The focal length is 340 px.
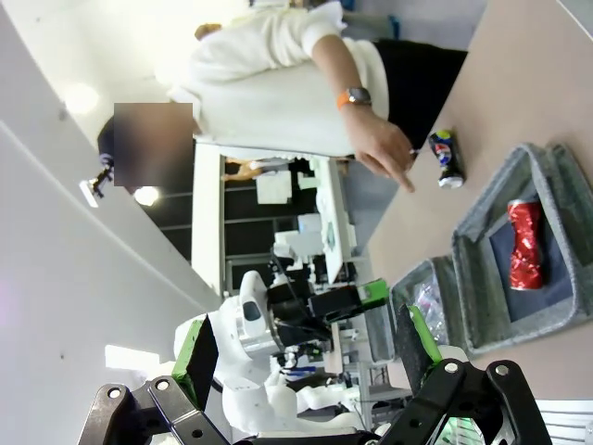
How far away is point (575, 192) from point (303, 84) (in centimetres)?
63.9

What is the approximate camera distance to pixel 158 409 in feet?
0.277

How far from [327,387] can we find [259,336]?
253.1 cm

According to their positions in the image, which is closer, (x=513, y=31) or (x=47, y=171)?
(x=513, y=31)

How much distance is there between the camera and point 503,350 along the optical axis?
1.645ft

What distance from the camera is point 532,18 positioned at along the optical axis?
0.326 meters

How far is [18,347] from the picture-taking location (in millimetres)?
1318

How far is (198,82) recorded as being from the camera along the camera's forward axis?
2.522 ft

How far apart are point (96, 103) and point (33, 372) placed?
11.861 feet

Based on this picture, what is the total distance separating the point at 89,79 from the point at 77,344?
10.958ft

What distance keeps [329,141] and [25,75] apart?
6.977 ft

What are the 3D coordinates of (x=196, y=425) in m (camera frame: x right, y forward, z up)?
(-0.025, 0.075, -0.050)

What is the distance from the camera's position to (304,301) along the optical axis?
0.473m

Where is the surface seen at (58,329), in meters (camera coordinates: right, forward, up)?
(-1.501, 1.732, -0.624)

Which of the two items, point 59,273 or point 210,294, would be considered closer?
point 59,273

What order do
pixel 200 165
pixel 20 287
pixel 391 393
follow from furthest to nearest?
pixel 200 165
pixel 391 393
pixel 20 287

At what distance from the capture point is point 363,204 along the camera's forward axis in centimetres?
444.5

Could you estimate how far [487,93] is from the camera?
1.605 feet

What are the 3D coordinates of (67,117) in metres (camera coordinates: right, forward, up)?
(-1.725, 2.068, 0.863)

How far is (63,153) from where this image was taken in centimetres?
201.6

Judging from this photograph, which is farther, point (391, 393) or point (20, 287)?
point (391, 393)

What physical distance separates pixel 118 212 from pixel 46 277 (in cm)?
115.3

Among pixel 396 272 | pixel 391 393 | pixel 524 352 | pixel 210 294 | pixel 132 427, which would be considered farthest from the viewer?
pixel 210 294
